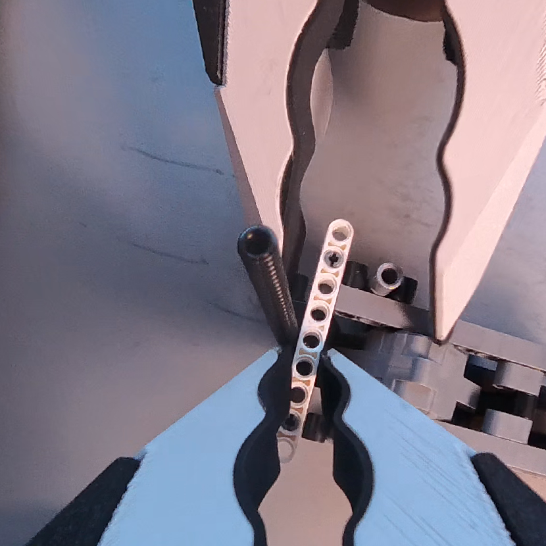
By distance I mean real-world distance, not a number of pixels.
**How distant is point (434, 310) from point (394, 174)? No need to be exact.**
4 in.

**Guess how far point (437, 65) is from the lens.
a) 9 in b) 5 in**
a) 9 in

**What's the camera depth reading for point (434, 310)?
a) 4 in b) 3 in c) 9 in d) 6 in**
d) 6 in

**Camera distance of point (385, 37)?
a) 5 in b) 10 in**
b) 10 in

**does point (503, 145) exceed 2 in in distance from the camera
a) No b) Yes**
b) Yes

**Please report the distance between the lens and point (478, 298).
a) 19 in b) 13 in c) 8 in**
c) 8 in

